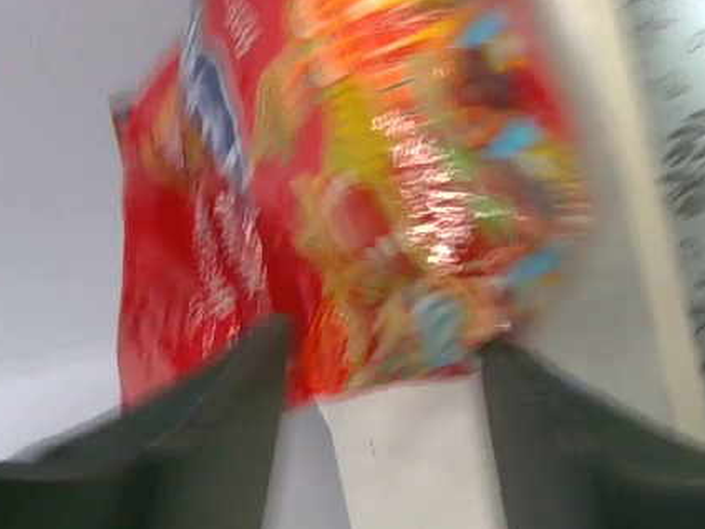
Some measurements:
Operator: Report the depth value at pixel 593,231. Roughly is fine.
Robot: About 0.17 metres.
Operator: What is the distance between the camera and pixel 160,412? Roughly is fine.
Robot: 0.09 metres from the camera.
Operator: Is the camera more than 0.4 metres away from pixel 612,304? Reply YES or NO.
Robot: NO.
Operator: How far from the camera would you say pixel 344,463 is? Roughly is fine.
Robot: It's about 0.33 metres away.
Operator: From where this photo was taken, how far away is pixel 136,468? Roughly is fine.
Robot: It's roughly 0.07 metres from the lens.
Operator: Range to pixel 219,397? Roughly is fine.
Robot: Depth: 0.10 metres.
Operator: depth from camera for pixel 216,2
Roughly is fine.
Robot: 0.18 metres, roughly.
